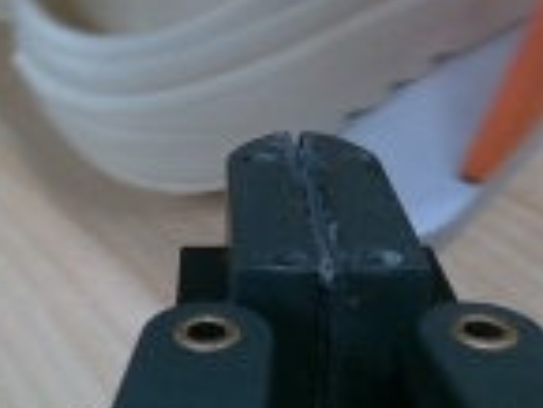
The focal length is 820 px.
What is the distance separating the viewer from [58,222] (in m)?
0.240

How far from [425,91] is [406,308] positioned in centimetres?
16.0

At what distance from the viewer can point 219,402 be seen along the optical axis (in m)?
0.065

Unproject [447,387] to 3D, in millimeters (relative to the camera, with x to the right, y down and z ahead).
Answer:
(14, 15, 69)

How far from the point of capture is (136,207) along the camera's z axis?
0.785ft

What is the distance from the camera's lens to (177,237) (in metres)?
0.231

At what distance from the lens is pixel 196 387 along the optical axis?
66 millimetres

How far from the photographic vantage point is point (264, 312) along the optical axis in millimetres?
80

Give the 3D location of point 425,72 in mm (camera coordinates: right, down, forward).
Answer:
(43, -37, 232)

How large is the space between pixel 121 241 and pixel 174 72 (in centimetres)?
6.6

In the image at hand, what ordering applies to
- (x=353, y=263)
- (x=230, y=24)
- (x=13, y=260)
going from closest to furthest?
(x=353, y=263)
(x=230, y=24)
(x=13, y=260)

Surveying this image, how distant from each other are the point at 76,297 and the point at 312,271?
158 millimetres

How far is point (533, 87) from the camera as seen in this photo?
0.650 feet

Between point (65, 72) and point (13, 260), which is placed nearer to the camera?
point (65, 72)

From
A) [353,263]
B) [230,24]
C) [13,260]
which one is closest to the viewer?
[353,263]

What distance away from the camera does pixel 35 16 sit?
0.193 metres

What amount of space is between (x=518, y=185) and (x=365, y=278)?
6.18 inches

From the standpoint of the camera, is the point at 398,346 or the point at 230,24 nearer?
the point at 398,346

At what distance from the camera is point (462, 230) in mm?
219

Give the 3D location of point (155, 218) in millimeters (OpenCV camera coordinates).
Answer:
(-34, 4, 236)

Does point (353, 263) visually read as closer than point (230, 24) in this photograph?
Yes

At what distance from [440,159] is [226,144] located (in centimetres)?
5.8

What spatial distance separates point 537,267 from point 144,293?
103mm
